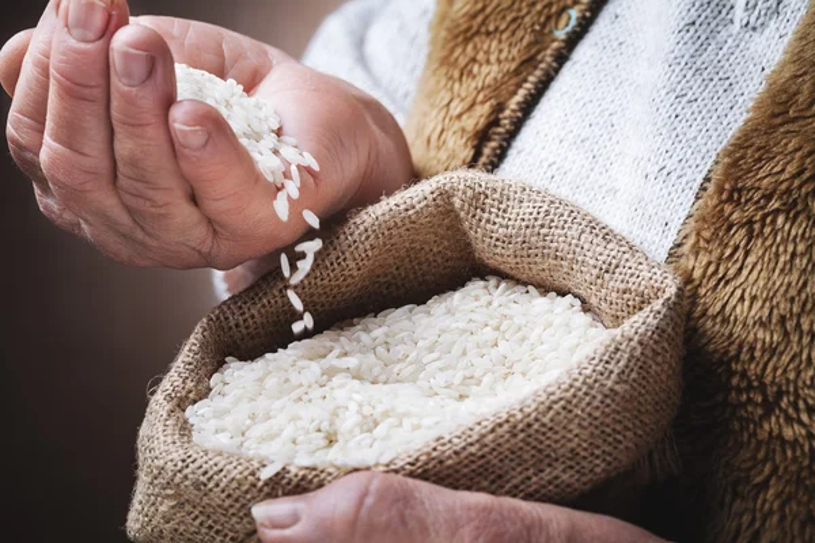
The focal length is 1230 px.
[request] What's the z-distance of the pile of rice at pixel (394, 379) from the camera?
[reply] 14.8 inches.
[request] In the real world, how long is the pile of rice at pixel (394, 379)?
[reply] 4.9 inches.
